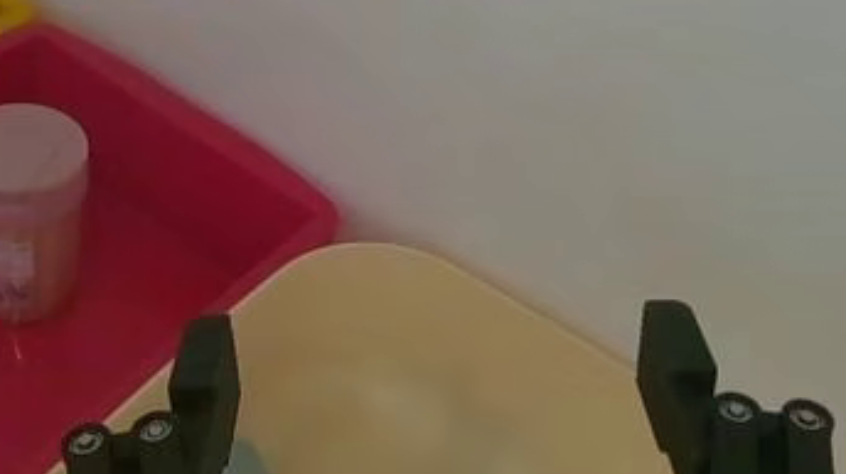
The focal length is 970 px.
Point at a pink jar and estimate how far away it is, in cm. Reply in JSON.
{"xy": [20, 158], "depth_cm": 35.9}
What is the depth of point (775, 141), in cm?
30.2
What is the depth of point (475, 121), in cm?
36.5
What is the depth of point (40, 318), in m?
0.397
